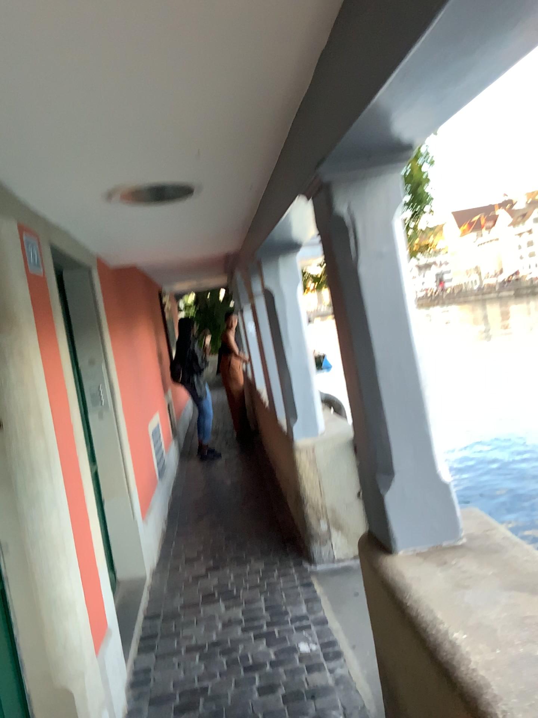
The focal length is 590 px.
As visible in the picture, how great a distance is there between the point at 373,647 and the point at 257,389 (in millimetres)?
2418

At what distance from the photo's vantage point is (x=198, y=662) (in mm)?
2668

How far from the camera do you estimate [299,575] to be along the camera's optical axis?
3.41 m

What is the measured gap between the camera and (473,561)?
1581mm

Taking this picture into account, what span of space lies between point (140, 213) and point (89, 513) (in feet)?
4.52

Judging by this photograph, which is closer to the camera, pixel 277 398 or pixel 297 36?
pixel 297 36

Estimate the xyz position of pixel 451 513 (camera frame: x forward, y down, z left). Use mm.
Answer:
(1760, 479, -543)

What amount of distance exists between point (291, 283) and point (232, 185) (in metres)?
1.01

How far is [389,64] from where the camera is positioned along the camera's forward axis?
1.05 meters

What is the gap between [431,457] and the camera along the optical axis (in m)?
1.74

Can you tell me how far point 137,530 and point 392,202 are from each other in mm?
2809

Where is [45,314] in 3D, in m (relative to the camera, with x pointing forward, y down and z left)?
(2.20, -0.14, 0.82)

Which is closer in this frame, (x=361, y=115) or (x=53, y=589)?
(x=361, y=115)

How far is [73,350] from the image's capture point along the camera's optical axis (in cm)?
265

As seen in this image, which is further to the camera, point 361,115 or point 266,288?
point 266,288

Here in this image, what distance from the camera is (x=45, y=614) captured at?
198 cm

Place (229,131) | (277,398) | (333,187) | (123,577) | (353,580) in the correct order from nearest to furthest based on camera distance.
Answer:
(333,187), (229,131), (353,580), (123,577), (277,398)

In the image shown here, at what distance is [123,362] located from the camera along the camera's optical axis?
165 inches

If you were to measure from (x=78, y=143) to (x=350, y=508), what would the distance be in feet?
8.55

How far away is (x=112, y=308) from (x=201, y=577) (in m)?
1.82

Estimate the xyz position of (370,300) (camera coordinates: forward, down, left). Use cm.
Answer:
(172, -15, -30)

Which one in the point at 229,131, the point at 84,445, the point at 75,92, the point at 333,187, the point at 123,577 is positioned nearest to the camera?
the point at 75,92

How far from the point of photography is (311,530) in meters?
3.59
